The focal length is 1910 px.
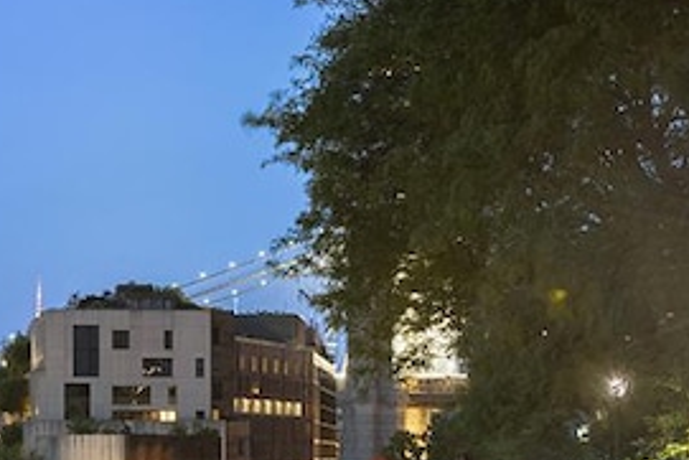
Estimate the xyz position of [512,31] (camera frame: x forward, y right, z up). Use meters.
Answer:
(25.93, 2.22, 2.63)

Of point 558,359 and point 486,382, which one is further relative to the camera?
point 486,382

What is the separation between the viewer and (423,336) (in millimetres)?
43362

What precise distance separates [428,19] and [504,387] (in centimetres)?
3323

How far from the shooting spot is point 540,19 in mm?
25570

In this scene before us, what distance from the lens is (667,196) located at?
26.3m

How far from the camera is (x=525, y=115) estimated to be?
87.4 feet

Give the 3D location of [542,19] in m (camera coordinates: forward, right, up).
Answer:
(25.64, 2.59, 2.76)

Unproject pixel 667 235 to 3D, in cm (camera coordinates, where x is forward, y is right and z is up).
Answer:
(2614, 432, -8)

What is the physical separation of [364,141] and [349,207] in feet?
4.34

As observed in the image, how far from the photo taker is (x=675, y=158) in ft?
95.9

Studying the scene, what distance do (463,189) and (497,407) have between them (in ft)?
134

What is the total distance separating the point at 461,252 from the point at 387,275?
151 centimetres

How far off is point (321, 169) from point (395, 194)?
1.74 meters

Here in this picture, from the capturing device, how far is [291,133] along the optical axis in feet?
116

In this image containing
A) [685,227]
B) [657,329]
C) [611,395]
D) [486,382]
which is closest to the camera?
[685,227]

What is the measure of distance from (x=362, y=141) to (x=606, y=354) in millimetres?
8045

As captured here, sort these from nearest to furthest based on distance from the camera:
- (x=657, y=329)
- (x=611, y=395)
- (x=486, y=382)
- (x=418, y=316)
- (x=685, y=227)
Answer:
(x=685, y=227) → (x=657, y=329) → (x=418, y=316) → (x=611, y=395) → (x=486, y=382)

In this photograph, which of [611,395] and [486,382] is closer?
[611,395]

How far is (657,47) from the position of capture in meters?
24.9

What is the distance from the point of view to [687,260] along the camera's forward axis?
26.4 m

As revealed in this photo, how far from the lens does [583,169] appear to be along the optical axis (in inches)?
1043

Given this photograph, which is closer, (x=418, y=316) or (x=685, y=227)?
(x=685, y=227)
